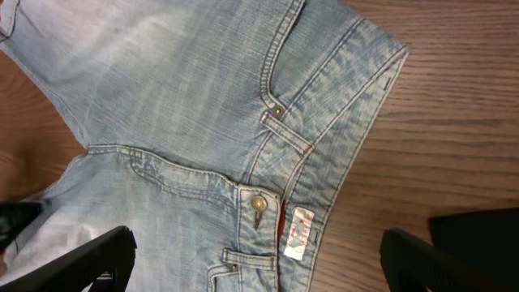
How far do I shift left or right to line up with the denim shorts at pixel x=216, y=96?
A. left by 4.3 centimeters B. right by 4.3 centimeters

A

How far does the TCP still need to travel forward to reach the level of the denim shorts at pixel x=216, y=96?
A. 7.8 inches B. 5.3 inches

A

